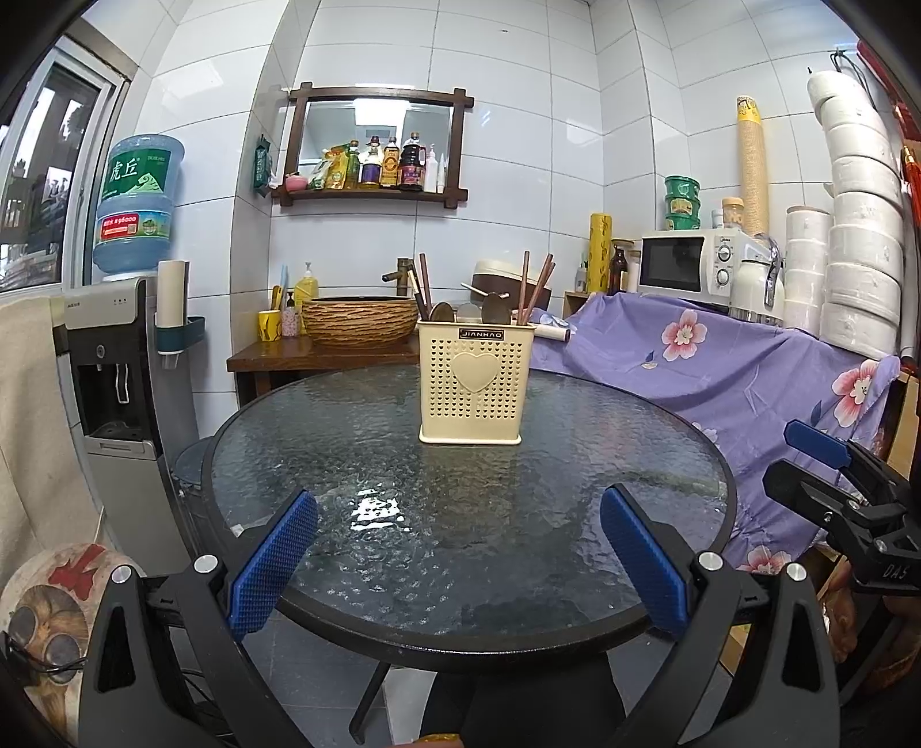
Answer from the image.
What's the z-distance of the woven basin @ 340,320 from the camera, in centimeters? 94.8 cm
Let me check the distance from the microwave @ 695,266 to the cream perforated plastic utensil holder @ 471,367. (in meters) 0.962 m
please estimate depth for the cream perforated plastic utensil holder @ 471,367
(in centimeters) 42.5 cm
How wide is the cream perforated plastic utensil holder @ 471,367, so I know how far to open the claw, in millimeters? 131 mm
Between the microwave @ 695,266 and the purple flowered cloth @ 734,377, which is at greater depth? the microwave
